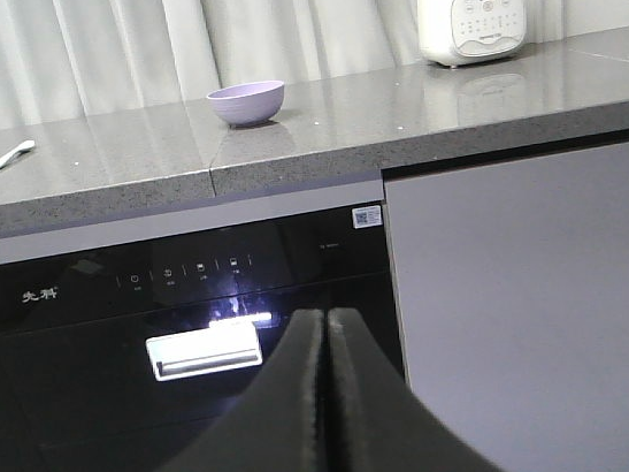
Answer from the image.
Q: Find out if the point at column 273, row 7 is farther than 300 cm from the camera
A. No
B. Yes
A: A
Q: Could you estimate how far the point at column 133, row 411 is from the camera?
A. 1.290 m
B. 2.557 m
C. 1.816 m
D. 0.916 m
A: D
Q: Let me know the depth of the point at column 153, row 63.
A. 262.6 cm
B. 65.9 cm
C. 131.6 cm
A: C
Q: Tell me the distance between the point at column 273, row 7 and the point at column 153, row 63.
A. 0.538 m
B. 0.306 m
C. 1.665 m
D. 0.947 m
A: B
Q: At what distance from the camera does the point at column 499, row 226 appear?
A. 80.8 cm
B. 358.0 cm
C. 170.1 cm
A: A
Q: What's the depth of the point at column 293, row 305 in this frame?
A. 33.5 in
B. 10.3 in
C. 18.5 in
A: A
